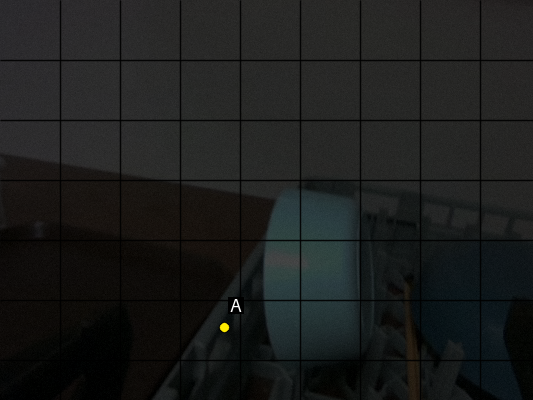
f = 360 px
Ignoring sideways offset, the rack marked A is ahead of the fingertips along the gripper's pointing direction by 11.1 cm.
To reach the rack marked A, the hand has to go left.
